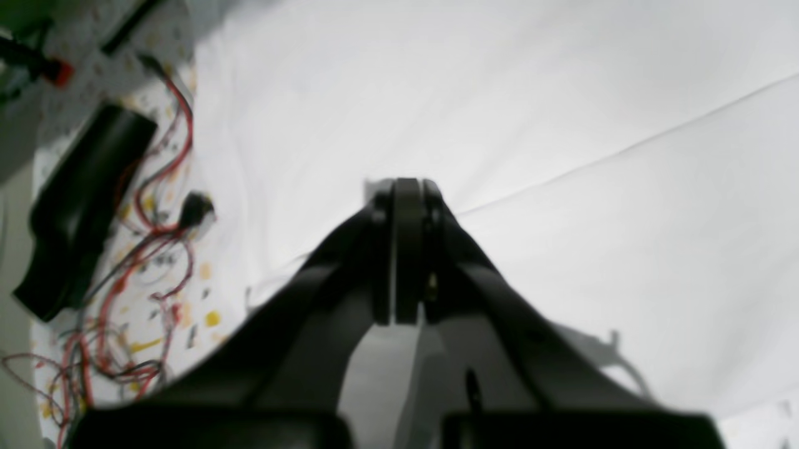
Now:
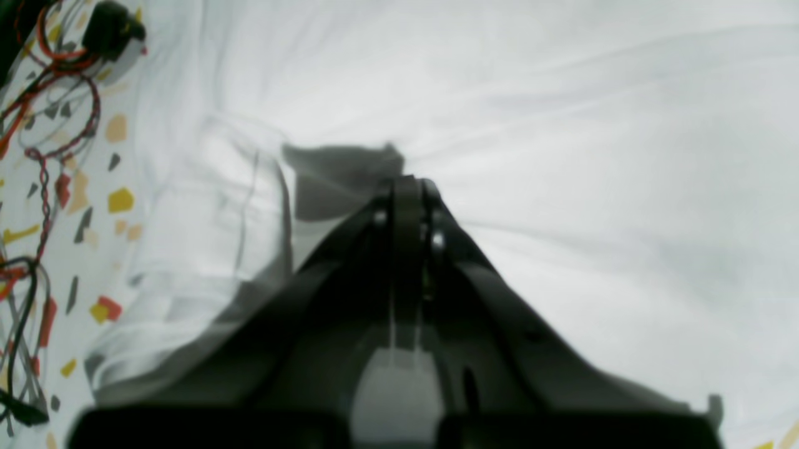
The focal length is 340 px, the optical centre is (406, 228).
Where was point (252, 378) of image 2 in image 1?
on the gripper
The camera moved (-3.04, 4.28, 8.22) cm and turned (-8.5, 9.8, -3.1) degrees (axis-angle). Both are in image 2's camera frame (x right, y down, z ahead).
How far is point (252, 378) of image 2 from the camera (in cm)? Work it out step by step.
Same point in image 1: it moves with the camera, so can't triangulate
Depth by eye: about 5.3 cm
